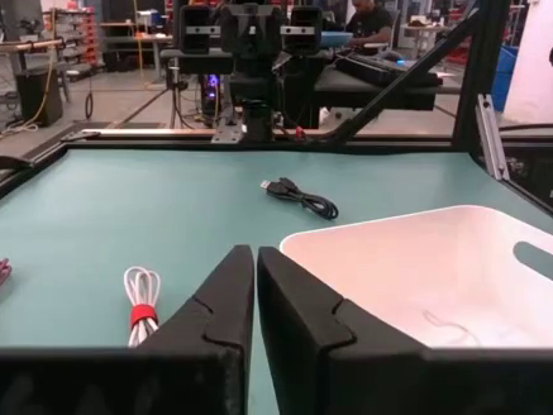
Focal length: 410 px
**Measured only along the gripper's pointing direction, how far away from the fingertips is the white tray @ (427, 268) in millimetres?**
Roughly 223 mm.

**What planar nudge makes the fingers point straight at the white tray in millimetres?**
Needs 175 mm right and 134 mm down to point at the white tray.

